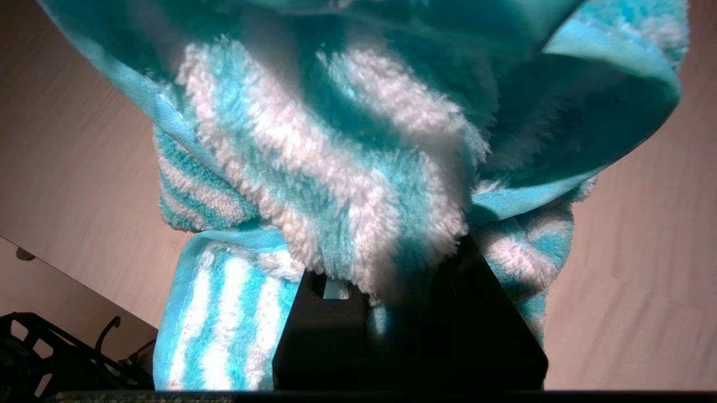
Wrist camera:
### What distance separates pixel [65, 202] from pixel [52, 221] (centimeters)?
Around 1.9 centimeters

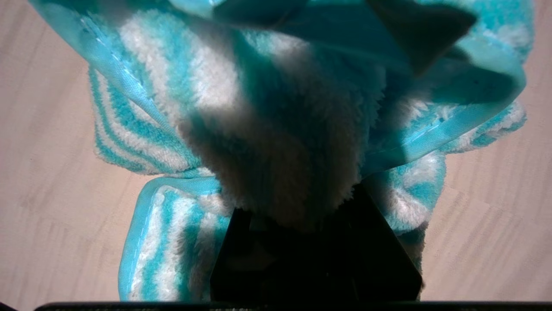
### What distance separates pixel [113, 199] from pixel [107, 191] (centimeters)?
Around 0.5 centimeters

